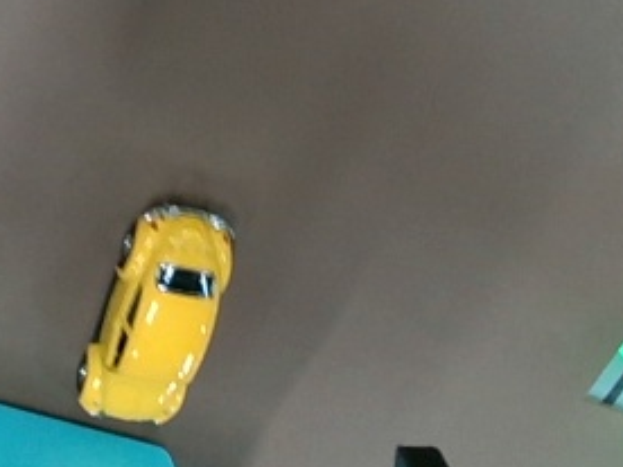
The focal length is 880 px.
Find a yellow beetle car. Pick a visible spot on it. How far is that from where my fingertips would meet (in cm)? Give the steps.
Where the fingertips would meet: pixel (139, 462), depth ≈ 16.4 cm
Yellow beetle car: pixel (138, 368), depth ≈ 37.7 cm
Forward = object depth - fingertip depth = 37.7 - 16.4 = 21.3 cm
Right of the fingertips ≈ -1.4 cm
Down from the fingertips ≈ 4.0 cm
Straight-line distance = √(forward² + right² + down²) = √(21.3² + (-1.4)² + 4.0²) = 21.7 cm
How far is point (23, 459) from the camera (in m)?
0.37
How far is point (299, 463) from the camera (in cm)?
45.8
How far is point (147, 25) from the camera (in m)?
0.35
